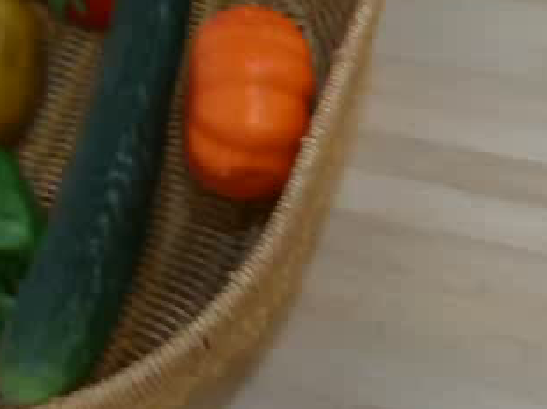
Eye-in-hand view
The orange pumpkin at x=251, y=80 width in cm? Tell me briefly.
Close to 5.2 cm.

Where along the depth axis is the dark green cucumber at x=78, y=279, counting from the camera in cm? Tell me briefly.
41.9 cm, roughly.

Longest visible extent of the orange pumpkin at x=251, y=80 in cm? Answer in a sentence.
I'd guess 8.4 cm.

